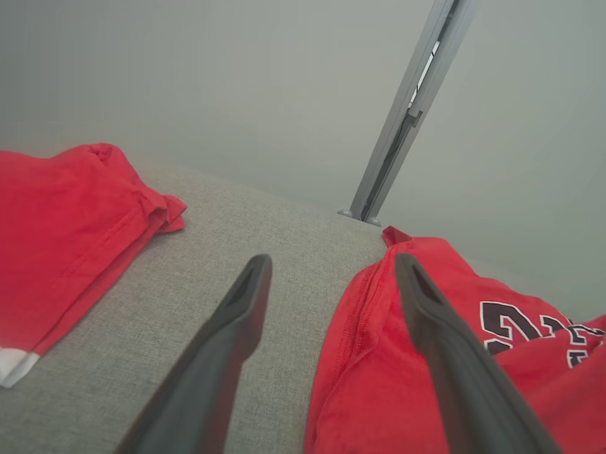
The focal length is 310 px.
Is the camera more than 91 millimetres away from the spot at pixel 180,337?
yep
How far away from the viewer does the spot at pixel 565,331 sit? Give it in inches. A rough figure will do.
~10 inches
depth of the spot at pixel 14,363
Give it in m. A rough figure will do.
~0.16 metres
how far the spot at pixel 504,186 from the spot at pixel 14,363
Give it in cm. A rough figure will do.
~79 centimetres
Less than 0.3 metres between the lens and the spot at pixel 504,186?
nope
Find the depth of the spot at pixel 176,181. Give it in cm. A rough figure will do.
~38 centimetres
